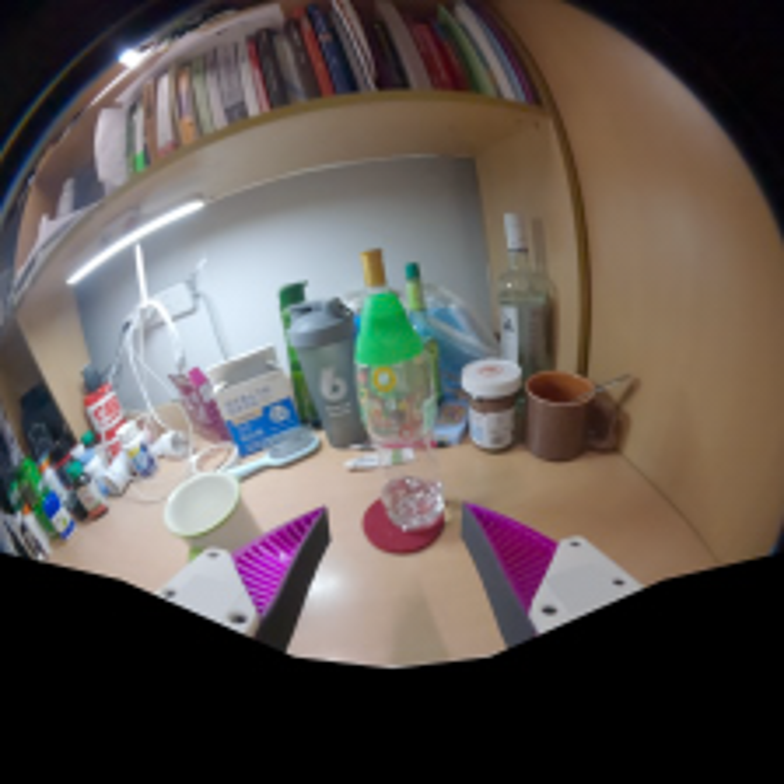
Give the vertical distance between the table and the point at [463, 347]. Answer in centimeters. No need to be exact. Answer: approximately 11 cm
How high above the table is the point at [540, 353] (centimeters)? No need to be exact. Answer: approximately 10 cm
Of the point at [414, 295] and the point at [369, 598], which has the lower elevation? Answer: the point at [369, 598]
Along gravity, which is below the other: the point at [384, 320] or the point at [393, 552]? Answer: the point at [393, 552]
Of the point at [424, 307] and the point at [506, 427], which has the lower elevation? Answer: the point at [506, 427]
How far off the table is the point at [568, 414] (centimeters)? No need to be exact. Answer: approximately 8 cm
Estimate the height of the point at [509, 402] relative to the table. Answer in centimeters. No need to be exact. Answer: approximately 8 cm
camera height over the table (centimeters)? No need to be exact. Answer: approximately 27 cm
